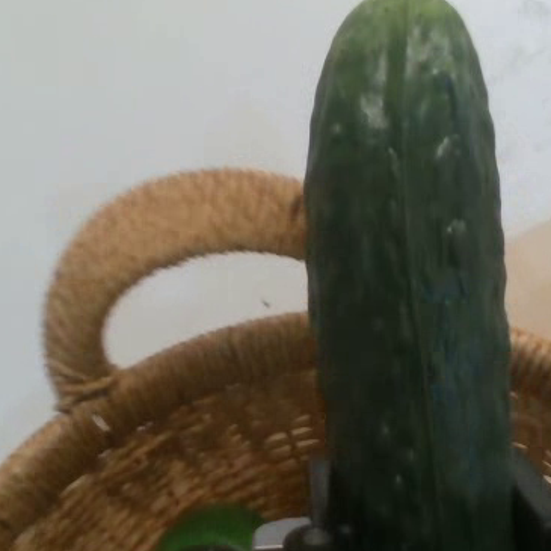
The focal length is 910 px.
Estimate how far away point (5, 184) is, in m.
0.43
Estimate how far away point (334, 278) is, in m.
0.15
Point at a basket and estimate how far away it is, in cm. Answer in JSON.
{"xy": [178, 381], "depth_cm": 26.9}
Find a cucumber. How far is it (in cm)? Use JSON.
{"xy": [411, 320], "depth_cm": 14.3}
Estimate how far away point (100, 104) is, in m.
0.43
